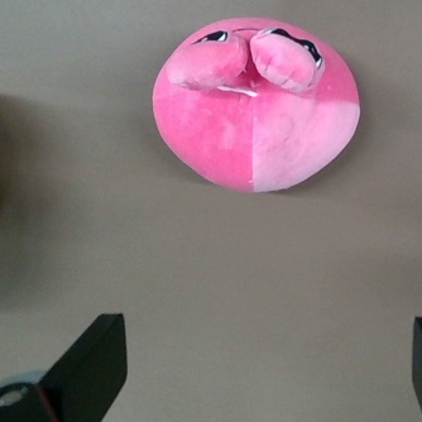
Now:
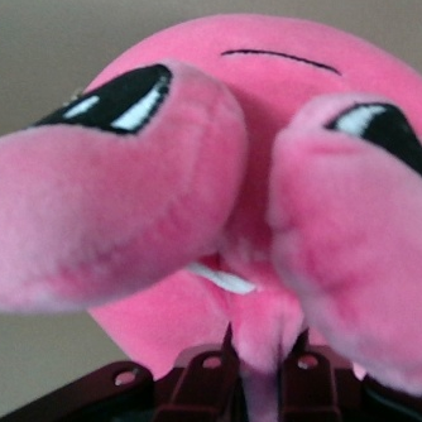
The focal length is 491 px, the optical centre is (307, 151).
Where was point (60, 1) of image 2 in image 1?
[134, 32]
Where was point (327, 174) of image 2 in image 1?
[243, 43]
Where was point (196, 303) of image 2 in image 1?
[219, 112]
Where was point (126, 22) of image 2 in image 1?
[167, 35]
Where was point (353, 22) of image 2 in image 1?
[274, 12]
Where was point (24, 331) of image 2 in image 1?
[141, 207]
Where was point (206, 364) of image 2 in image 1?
on the gripper
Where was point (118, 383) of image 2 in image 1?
on the gripper
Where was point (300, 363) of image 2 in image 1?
on the gripper
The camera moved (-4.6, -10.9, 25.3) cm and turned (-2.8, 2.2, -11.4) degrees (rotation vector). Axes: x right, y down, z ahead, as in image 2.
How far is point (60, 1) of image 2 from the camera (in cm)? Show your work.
Match in image 1: (134, 32)
Lens distortion: small
Without the rotation = (134, 32) rotated by (2.8, -2.2, 11.4) degrees = (140, -30)
Parallax in x = 140 - 60 = 80 px
Pixels from centre = 140 - 307 = -167 px
Depth = (focal length × move right - pixels from centre × move ahead) / parallax = (491 × (-4.6) - (-167) × 25.3) / 80 = (-2258.6 - (-4225.1)) / 80 = 1966.5 / 80 = 24.6 cm
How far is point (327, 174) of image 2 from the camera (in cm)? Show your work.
Match in image 1: (243, 43)
Lens distortion: small
Without the rotation = (243, 43) rotated by (2.8, -2.2, 11.4) degrees = (248, 4)
Parallax in y = 4 - 174 = -170 px
Pixels from centre = 4 - 151 = -147 px
Depth = (focal length × move down - pixels from centre × move ahead) / parallax = (491 × (-10.9) - (-147) × 25.3) / (-170) = (-5351.9 - (-3719.1)) / (-170) = -1632.8 / (-170) = 9.6 cm
